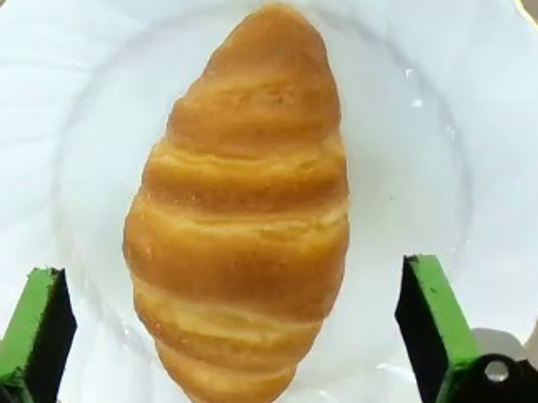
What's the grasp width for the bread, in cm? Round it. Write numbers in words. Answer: Seven centimetres.
